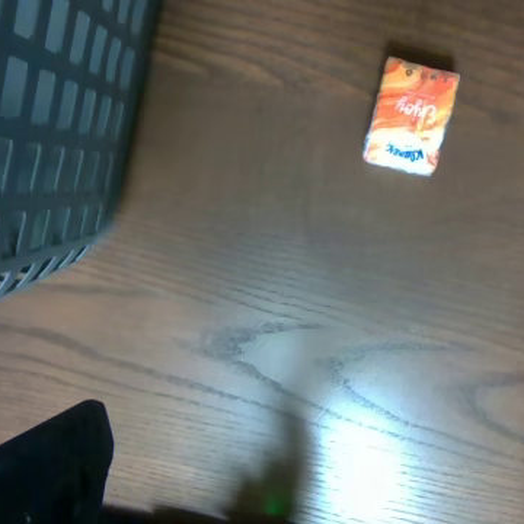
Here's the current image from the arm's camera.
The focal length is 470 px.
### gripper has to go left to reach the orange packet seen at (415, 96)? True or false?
False

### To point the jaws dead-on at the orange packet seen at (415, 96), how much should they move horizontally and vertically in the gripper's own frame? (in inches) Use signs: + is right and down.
[2.3, -1.2]

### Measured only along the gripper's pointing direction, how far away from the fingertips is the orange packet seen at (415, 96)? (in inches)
11.1

